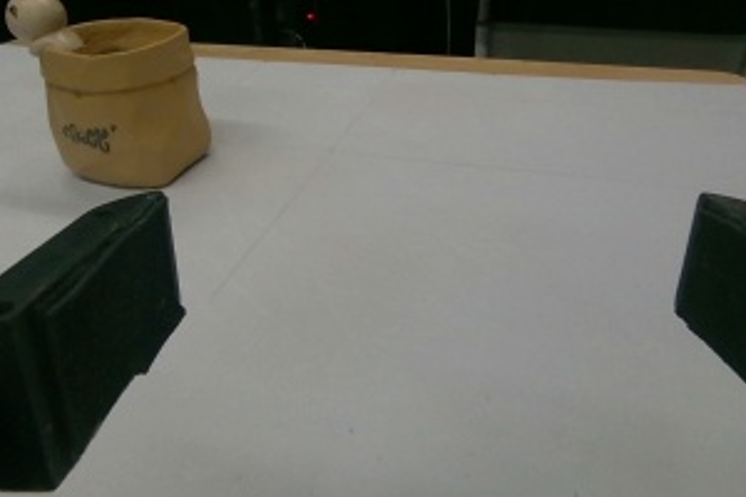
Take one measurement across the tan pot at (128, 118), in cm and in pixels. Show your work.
Real size ≈ 7.8 cm
Opposite edges: (52, 121), (197, 87)
Apparent size = √((197 − 52)² + (121 − 87)²) = 149 px
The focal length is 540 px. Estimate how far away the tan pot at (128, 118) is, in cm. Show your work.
Distance from the camera = focal length × real size ÷ apparent size = 540 × 7.8 ÷ 149 = 28.3 cm
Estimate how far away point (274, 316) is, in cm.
21.3
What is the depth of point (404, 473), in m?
0.157
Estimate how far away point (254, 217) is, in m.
0.272
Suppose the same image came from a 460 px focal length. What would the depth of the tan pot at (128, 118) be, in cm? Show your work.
Distance from the camera = focal length × real size ÷ apparent size = 460 × 7.8 ÷ 149 = 24.1 cm
